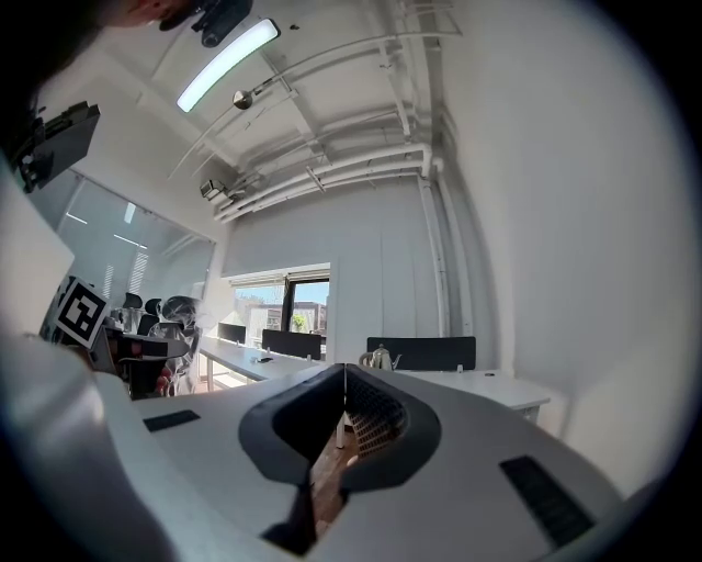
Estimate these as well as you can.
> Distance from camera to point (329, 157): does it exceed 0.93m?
Yes
